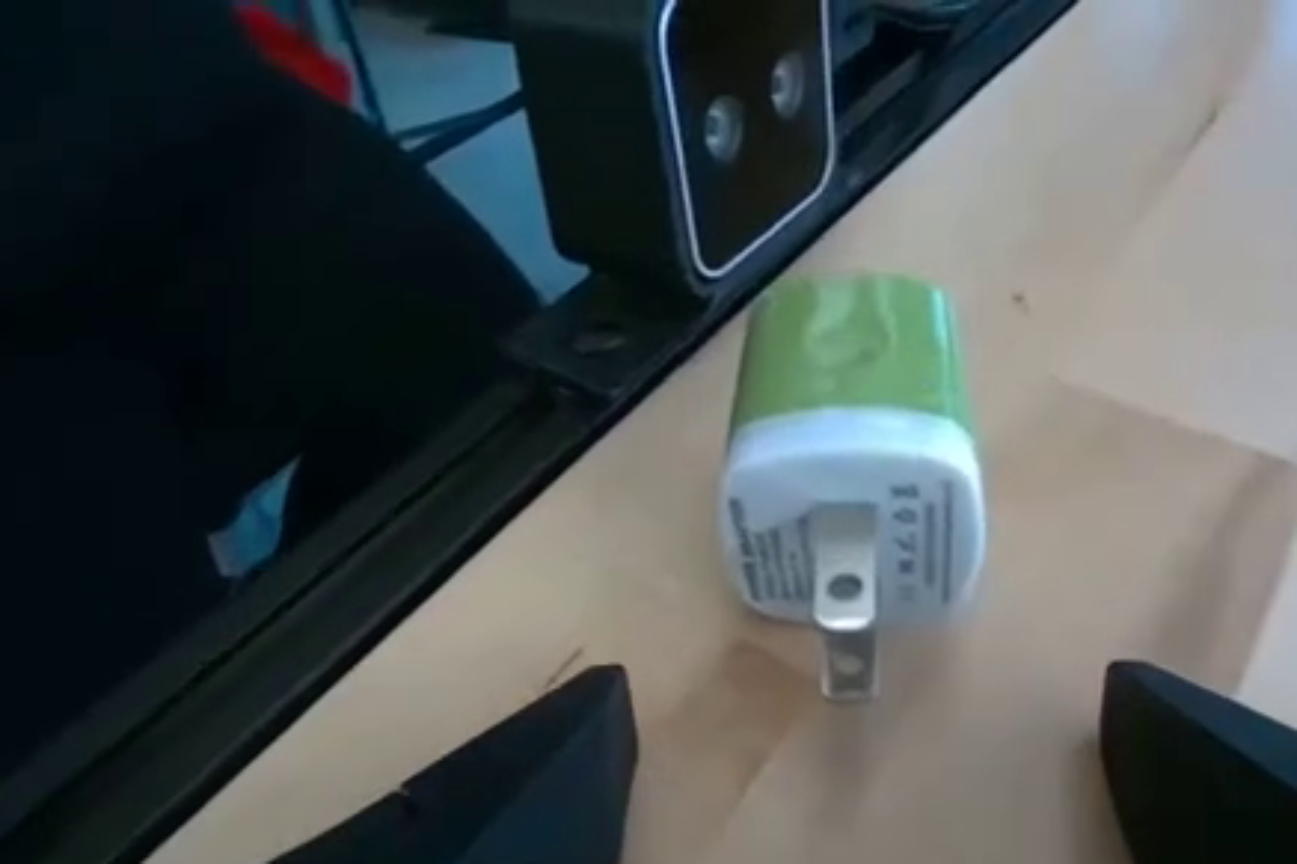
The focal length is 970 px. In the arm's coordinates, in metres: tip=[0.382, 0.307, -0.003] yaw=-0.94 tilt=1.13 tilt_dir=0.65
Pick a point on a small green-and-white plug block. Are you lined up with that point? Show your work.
Small green-and-white plug block: pixel (850, 458)
Spot straight below the gripper: (888, 698)
Error right in the image ≈ -0.004 m
Error up in the image ≈ 0.015 m
Image right, in the arm's axes = (cos(yaw), sin(yaw)) = (cos(-0.94), sin(-0.94)) = (0.590, -0.808)
Image up, in the arm's axes = (-sin(yaw), cos(yaw)) = (0.808, 0.590)
Move = error right * image right + error up * image up = -0.004 * (0.590, -0.808) + 0.015 * (0.808, 0.590) = (0.010, 0.012) m
New position = tip + move = (0.382, 0.307) + (0.010, 0.012) = (0.392, 0.319) m
Distance to move = sqrt(0.010^2 + 0.012^2) = 0.016 m
Lined up (within 0.02 m)? 0.016 < 0.02, so yes
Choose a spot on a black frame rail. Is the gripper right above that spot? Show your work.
Black frame rail: pixel (571, 390)
Spot straight below the gripper: (888, 698)
Error right in the image ≈ -0.045 m
Error up in the image ≈ 0.055 m
Image right, in the arm's axes = (cos(yaw), sin(yaw)) = (cos(-0.94), sin(-0.94)) = (0.590, -0.808)
Image up, in the arm's axes = (-sin(yaw), cos(yaw)) = (0.808, 0.590)
Move = error right * image right + error up * image up = -0.045 * (0.590, -0.808) + 0.055 * (0.808, 0.590) = (0.018, 0.069) m
New position = tip + move = (0.382, 0.307) + (0.018, 0.069) = (0.400, 0.376) m
Distance to move = sqrt(0.018^2 + 0.069^2) = 0.071 m
Lined up (within 0.02 m)? 0.071 >= 0.02, so no
